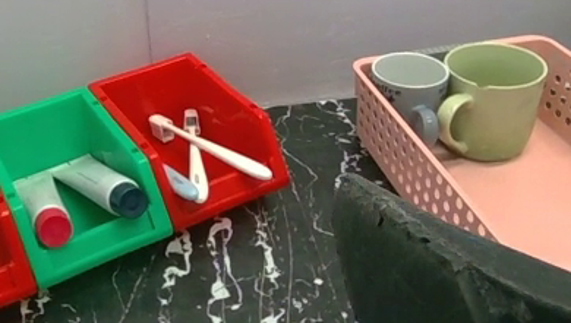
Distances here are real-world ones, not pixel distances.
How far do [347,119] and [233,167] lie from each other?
7.52 inches

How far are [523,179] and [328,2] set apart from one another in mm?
258

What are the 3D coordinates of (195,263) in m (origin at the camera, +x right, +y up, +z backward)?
(-0.077, -0.086, -0.539)

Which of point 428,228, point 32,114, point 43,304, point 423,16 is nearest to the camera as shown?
point 428,228

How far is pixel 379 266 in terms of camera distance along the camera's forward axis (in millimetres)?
128

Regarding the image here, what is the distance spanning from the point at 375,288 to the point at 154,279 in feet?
1.38

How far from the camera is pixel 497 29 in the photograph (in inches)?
30.61

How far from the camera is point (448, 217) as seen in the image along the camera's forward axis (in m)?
0.53

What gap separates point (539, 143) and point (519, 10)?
0.17m

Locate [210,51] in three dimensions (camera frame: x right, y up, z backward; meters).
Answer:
(-0.084, 0.121, -0.690)

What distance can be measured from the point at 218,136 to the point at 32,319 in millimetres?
260

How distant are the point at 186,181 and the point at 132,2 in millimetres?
224

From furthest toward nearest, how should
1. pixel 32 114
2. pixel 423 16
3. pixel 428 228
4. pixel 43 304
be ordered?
pixel 423 16, pixel 32 114, pixel 43 304, pixel 428 228

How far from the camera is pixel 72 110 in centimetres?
59.7

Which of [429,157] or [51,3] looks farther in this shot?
[51,3]

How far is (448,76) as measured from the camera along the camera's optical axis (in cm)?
62.0

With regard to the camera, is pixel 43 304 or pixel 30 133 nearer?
pixel 43 304

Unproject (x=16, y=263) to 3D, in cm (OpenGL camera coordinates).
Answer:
(-20.5, -8.0, -46.3)

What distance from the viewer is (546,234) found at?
58.8 cm

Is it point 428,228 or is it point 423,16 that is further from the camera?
point 423,16

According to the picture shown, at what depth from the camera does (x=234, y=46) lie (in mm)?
694

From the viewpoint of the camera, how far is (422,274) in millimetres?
109

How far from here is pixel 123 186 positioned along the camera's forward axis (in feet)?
1.64
